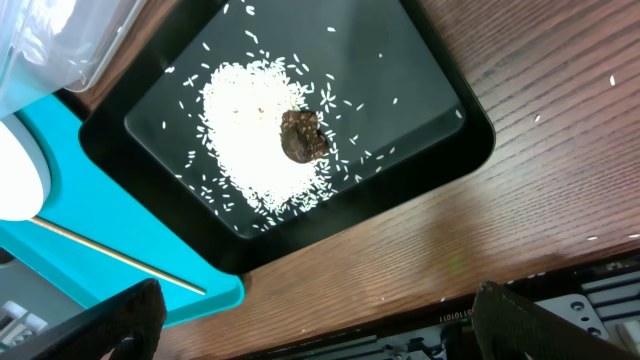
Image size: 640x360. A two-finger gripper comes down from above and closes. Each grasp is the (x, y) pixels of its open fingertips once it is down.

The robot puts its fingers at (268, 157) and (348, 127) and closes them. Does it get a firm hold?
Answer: Yes

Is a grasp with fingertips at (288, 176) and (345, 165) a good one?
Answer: No

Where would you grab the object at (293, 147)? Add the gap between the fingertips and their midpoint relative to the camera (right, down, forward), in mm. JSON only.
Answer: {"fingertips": [[276, 146], [332, 130]], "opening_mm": 49, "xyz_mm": [-11, -32, 257]}

